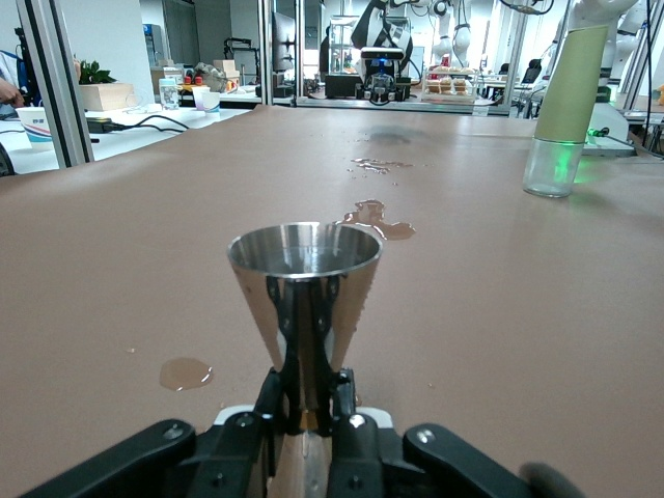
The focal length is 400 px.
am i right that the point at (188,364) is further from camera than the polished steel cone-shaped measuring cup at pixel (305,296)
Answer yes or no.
Yes.
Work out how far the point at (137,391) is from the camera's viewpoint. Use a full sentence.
Seen from the camera, the point at (137,391) lies at a depth of 23.4 centimeters.
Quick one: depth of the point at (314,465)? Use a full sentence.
In this image, the depth of the point at (314,465) is roughly 13.3 centimeters.
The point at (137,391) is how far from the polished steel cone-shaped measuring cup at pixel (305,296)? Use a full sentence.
The polished steel cone-shaped measuring cup at pixel (305,296) and the point at (137,391) are 18.1 centimeters apart.
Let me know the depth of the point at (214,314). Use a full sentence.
From the lens, the point at (214,314) is about 30.7 centimeters away.
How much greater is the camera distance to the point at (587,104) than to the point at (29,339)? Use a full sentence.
How much farther the point at (587,104) is than the point at (29,339) from the camera: 29.4 centimeters.
